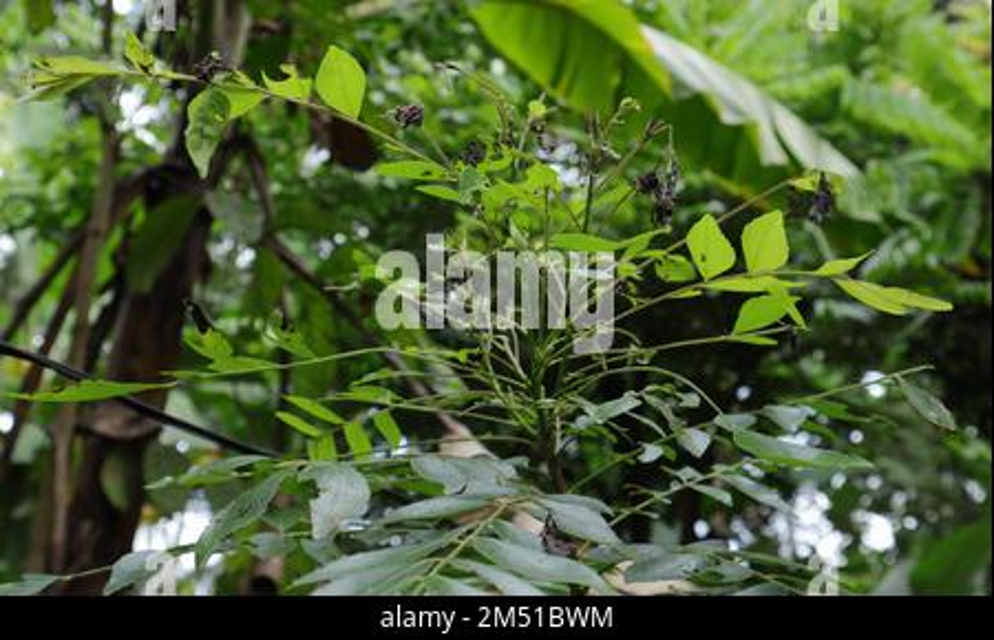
End to end, the drooping leaf at (796,453) spans about 0.08 meters.
The green leaflet at (341,82) has a depth from the camera of 1.04 meters.
The real-world length of the dark flower bud cluster at (661,193) comes to approximately 0.04 meters.
From the viewpoint of this photo, the dark flower bud cluster at (661,193) is 1.10 meters away.
